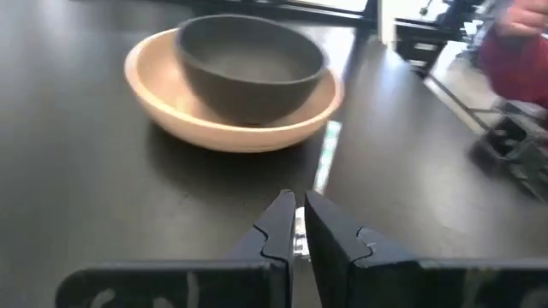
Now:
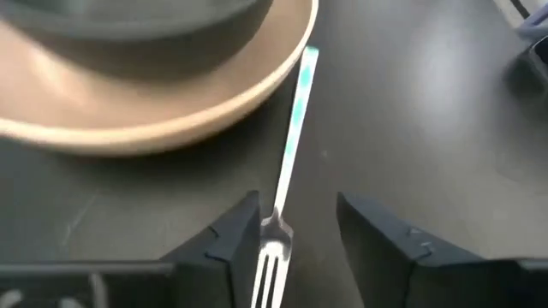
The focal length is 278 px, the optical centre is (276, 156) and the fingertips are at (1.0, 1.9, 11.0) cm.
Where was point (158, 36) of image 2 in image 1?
[263, 86]
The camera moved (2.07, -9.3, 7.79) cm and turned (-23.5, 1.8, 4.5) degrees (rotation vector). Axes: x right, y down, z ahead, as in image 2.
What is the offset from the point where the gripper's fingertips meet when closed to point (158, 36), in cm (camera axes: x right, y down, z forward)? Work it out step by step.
Match in image 1: (263, 86)
Lens distortion: small
Without the rotation = (263, 86) rotated by (23.5, -1.8, -4.5) degrees = (238, -57)
Parallax in y = -57 − 36 = -93 px
Pixels from centre = -57 − 156 = -213 px
Depth = (focal length × move down − pixels from centre × move ahead) ÷ parallax = (278 × (-9.3) − (-213) × 7.79) ÷ (-93) = (-2585.4 − (-1659.27)) ÷ (-93) = -926.13 ÷ (-93) = 10.0 cm
Right of the camera = (x − centre x) × depth ÷ focal length = (158 − 276) × 10.0 ÷ 278 = -4.2 cm
Down from the camera = (y − centre y) × depth ÷ focal length = (36 − 156) × 10.0 ÷ 278 = -4.3 cm
From the fingertips = (right, down, depth) − fingertips = (-4.2, -4.3, 10.0) − (1.0, 1.9, 11.0) = (-5.2, -6.2, -1.0) cm
Between the fingers? no
